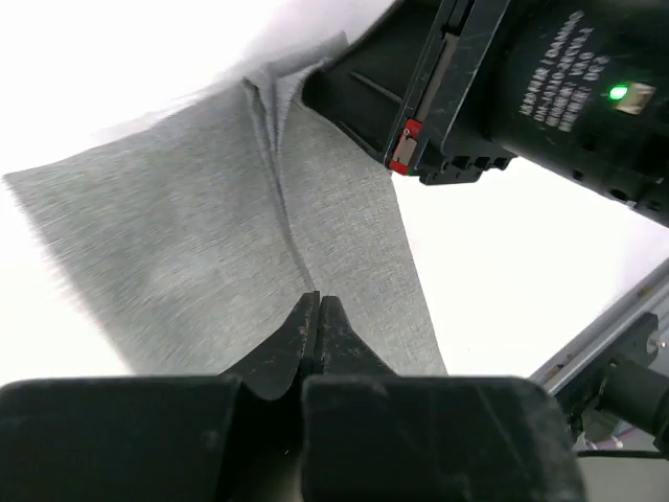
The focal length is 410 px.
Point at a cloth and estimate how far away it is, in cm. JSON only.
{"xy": [189, 229], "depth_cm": 20.8}
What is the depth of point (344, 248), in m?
0.256
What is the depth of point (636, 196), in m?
0.117
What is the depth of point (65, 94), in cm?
17.1
